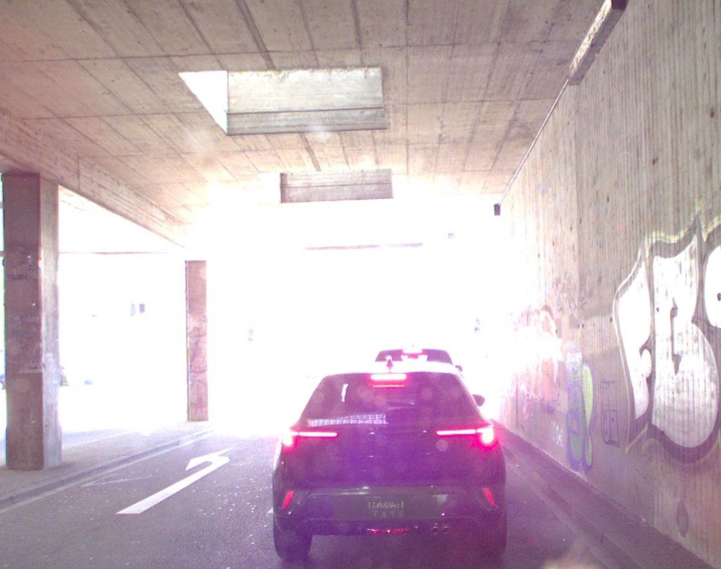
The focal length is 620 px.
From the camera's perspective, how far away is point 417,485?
4183 millimetres

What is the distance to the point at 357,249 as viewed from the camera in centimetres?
1811

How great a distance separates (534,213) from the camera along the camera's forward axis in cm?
998

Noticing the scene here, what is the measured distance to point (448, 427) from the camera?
14.2 feet

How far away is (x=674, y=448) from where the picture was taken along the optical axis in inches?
178

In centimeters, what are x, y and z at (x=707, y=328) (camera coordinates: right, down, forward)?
(241, 30, 409)

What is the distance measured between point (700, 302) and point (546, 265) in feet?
16.0

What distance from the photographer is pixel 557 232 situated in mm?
8318

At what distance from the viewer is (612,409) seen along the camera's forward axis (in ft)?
19.8

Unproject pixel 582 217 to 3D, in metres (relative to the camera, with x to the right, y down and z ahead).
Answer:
(2.60, -0.75, 7.10)

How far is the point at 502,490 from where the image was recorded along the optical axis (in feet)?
13.9

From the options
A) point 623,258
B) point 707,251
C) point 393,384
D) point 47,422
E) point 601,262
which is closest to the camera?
point 707,251

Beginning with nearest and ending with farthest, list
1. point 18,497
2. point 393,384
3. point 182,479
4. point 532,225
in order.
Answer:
point 393,384, point 18,497, point 182,479, point 532,225

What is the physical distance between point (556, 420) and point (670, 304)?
400 centimetres

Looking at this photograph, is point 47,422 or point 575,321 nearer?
point 575,321

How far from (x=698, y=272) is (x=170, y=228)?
11.7 m

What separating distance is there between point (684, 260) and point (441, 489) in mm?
2441

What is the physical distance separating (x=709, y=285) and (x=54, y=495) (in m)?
7.29

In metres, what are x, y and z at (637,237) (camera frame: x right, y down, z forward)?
(2.49, -0.40, 5.41)

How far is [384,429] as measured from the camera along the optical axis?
4.26 metres

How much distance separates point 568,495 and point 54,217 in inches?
316

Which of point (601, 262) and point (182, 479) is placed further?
point (182, 479)
